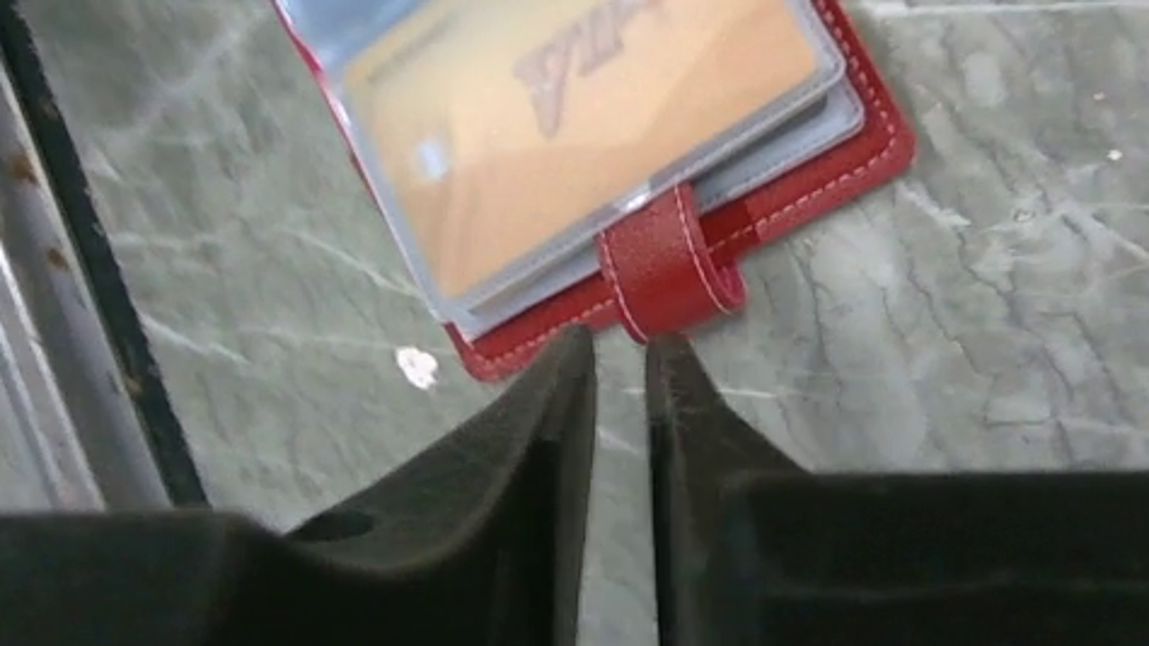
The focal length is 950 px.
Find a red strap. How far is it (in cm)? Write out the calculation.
Position in the image: (676, 274)
Opposite edges: (639, 214), (693, 322)
Span in the image = sqrt((693 - 639)^2 + (322 - 214)^2) = 121 px
True span: about 2.2 cm
Distance from the camera = focal length * true span / span in the image = 950 * 2.2 / 121 = 17.3 cm
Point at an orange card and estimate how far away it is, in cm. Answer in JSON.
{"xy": [567, 68], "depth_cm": 17.6}
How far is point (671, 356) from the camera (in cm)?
12.9
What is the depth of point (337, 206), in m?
0.213
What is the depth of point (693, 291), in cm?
17.2
